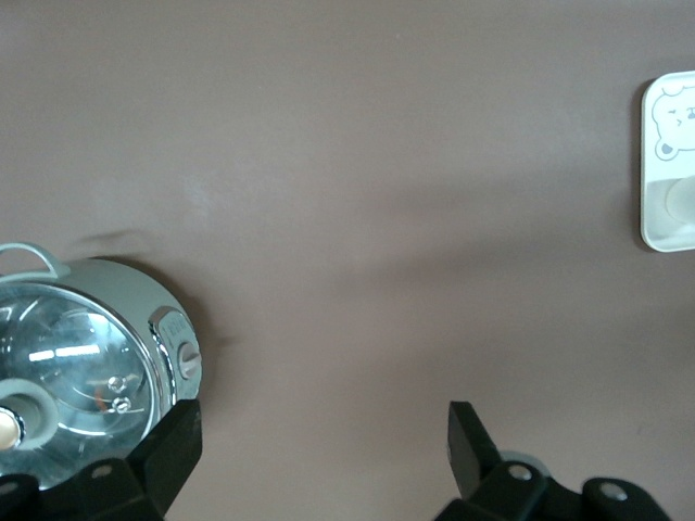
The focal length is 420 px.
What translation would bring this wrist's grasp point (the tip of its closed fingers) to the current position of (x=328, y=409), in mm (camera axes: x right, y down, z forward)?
(-20, 135, 409)

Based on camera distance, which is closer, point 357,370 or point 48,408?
point 48,408

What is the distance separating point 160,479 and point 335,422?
0.484 metres

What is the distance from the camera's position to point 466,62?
0.511m

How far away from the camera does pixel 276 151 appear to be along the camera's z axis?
519 millimetres

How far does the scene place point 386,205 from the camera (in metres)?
0.534

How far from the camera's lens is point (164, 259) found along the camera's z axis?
0.535m

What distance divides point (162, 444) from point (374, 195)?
0.442 meters

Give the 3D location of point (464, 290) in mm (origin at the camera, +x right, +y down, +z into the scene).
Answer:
(149, 33, 555)

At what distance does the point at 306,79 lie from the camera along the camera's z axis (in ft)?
1.663

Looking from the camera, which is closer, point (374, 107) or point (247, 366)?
point (374, 107)

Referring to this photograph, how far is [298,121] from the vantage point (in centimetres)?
51.4

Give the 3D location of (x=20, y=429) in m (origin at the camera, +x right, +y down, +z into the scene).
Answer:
(-0.290, 0.144, 0.366)

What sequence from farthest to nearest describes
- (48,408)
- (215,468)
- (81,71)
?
(215,468) → (81,71) → (48,408)

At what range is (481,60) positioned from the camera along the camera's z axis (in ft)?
1.676

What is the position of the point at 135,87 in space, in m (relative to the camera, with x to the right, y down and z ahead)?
(-0.259, -0.213, 0.501)

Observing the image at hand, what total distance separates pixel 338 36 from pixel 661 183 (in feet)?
1.483

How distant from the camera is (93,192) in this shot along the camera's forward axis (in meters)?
0.518

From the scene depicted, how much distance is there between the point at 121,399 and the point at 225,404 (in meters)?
0.128

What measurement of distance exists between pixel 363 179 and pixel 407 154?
0.063m

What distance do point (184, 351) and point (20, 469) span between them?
0.676 ft

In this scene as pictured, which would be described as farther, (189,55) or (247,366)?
(247,366)

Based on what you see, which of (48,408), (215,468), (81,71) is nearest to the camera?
(48,408)

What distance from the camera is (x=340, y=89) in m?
0.510

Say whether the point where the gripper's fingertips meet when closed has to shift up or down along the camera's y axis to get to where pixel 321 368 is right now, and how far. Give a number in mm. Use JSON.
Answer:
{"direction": "down", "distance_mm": 76}

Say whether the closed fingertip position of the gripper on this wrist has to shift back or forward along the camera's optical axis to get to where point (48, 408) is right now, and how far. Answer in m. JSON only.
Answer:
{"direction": "forward", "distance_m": 0.225}

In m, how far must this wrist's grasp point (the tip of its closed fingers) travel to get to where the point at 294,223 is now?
0.391
